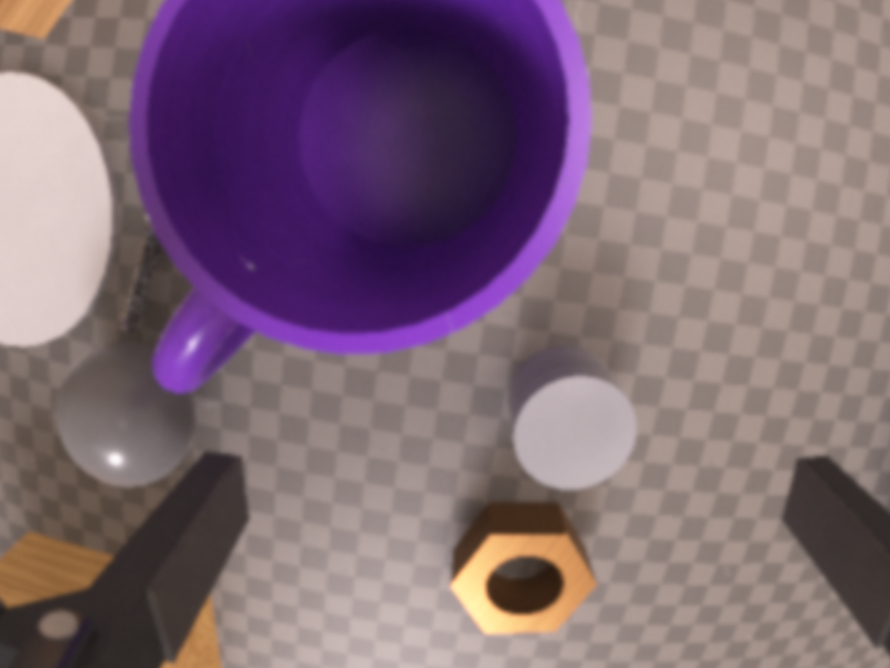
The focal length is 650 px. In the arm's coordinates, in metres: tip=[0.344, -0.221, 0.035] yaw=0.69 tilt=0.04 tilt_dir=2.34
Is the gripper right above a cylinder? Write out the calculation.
Cylinder: at (568, 419)
Going straight down, the gripper lands at: (503, 359)
Gap right in the picture ~ 0.016 m
Gap up in the picture ~ -0.007 m
Picture right, in the arm's axes = (cos(yaw), sin(yaw)) = (cos(0.69), sin(0.69)) = (0.771, 0.637)
Picture up, in the arm's axes = (-sin(yaw), cos(yaw)) = (-0.637, 0.771)
Move = gap right * picture right + gap up * picture up = 0.016 * (0.771, 0.637) + (-0.007) * (-0.637, 0.771) = (0.017, 0.005) m
Target = tip + move = (0.344, -0.221) + (0.017, 0.005) = (0.361, -0.216) m
Length of the move = sqrt(0.017**2 + 0.005**2) = 0.018 m
Lined up (within 0.02 m)? 0.018 < 0.02, so yes
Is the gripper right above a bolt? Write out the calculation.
Bolt: at (141, 281)
Going straight down, the gripper lands at: (503, 359)
Gap right in the picture ~ -0.109 m
Gap up in the picture ~ 0.020 m
Picture right, in the arm's axes = (cos(yaw), sin(yaw)) = (cos(0.69), sin(0.69)) = (0.771, 0.637)
Picture up, in the arm's axes = (-sin(yaw), cos(yaw)) = (-0.637, 0.771)
Move = gap right * picture right + gap up * picture up = -0.109 * (0.771, 0.637) + 0.020 * (-0.637, 0.771) = (-0.097, -0.054) m
Target = tip + move = (0.344, -0.221) + (-0.097, -0.054) = (0.247, -0.275) m
Length of the move = sqrt((-0.097)**2 + (-0.054)**2) = 0.111 m
Lined up (within 0.02 m)? 0.111 >= 0.02, so no
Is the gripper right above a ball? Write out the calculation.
Ball: at (123, 416)
Going straight down, the gripper lands at: (503, 359)
Gap right in the picture ~ -0.100 m
Gap up in the picture ~ -0.010 m
Picture right, in the arm's axes = (cos(yaw), sin(yaw)) = (cos(0.69), sin(0.69)) = (0.771, 0.637)
Picture up, in the arm's axes = (-sin(yaw), cos(yaw)) = (-0.637, 0.771)
Move = gap right * picture right + gap up * picture up = -0.100 * (0.771, 0.637) + (-0.010) * (-0.637, 0.771) = (-0.071, -0.071) m
Target = tip + move = (0.344, -0.221) + (-0.071, -0.071) = (0.273, -0.292) m
Length of the move = sqrt((-0.071)**2 + (-0.071)**2) = 0.100 m
Lined up (within 0.02 m)? 0.100 >= 0.02, so no
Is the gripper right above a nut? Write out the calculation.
Nut: at (521, 594)
Going straight down, the gripper lands at: (503, 359)
Gap right in the picture ~ 0.010 m
Gap up in the picture ~ -0.079 m
Picture right, in the arm's axes = (cos(yaw), sin(yaw)) = (cos(0.69), sin(0.69)) = (0.771, 0.637)
Picture up, in the arm's axes = (-sin(yaw), cos(yaw)) = (-0.637, 0.771)
Move = gap right * picture right + gap up * picture up = 0.010 * (0.771, 0.637) + (-0.079) * (-0.637, 0.771) = (0.058, -0.055) m
Target = tip + move = (0.344, -0.221) + (0.058, -0.055) = (0.402, -0.276) m
Length of the move = sqrt(0.058**2 + (-0.055)**2) = 0.080 m
Lined up (within 0.02 m)? 0.080 >= 0.02, so no
